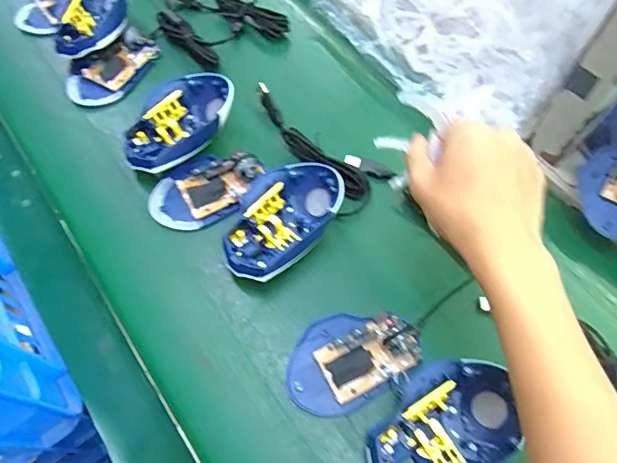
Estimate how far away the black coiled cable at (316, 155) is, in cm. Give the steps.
Edge pixels: (258, 82), (392, 176)
Actual size: about 16.4 cm
Size in pixels = sqrt((392 - 258)^2 + (176 - 82)^2) = 164 px
Focal length: about 470 px
Distance = focal length * actual size / size in pixels = 470 * 16.4 / 164 = 47.0 cm
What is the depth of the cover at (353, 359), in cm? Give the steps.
Edge pixels: (287, 364), (419, 363)
Actual size: about 10.4 cm
Size in pixels = sqrt((419 - 287)^2 + (364 - 363)^2) = 132 px
Distance = focal length * actual size / size in pixels = 470 * 10.4 / 132 = 37.0 cm
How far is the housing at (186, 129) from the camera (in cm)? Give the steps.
Edge pixels: (216, 73), (140, 171)
Actual size: about 12.3 cm
Size in pixels = sqrt((216 - 140)^2 + (171 - 73)^2) = 124 px
Distance = focal length * actual size / size in pixels = 470 * 12.3 / 124 = 46.6 cm
